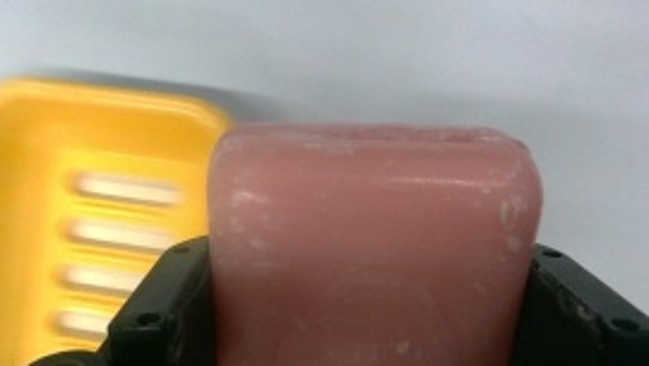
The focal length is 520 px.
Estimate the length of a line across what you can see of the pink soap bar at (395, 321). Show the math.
True size ≈ 4.5 cm
Edges: (217, 321), (515, 321)
Size in pixels = 515 - 217 = 298 px
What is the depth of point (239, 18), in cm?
20.0
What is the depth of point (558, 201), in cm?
19.7
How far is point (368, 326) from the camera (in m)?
0.076
